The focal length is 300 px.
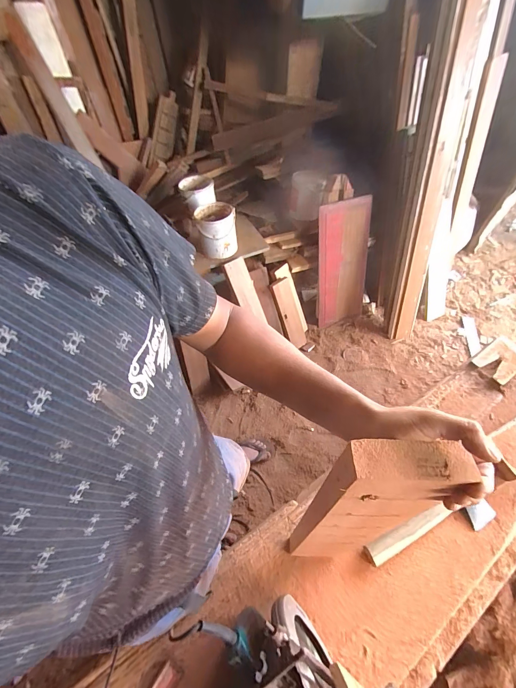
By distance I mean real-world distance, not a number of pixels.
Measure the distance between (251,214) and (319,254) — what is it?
456mm

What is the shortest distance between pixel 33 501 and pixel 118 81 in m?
2.249

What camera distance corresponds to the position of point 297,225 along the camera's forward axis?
1717 mm

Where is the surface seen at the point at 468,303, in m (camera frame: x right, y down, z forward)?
(1.449, -0.278, 2.066)

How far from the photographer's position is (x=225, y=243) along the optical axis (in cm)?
140.3

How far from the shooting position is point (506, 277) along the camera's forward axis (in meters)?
2.236

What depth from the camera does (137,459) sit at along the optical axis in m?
0.241

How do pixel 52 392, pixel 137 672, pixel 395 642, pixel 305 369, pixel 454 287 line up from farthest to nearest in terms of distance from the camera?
pixel 454 287, pixel 395 642, pixel 137 672, pixel 305 369, pixel 52 392

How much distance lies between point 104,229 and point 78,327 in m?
0.074

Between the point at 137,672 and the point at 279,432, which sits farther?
the point at 279,432

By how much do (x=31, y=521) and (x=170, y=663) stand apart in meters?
0.650

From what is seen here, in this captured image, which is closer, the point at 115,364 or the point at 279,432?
the point at 115,364

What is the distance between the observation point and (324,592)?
26.51 inches

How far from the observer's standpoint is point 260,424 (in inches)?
61.39

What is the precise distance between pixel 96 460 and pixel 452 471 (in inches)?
11.46

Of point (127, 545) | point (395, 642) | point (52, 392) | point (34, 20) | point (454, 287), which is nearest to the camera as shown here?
point (52, 392)

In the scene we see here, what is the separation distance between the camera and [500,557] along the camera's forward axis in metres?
0.732

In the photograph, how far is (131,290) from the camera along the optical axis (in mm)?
230

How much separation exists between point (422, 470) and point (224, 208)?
140.0 centimetres

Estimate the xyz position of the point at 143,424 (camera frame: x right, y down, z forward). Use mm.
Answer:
(-90, 63, 237)

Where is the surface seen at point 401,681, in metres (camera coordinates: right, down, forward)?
(0.287, 0.675, 0.600)

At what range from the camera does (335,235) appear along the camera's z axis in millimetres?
1600

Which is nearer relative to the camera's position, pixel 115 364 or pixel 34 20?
pixel 115 364
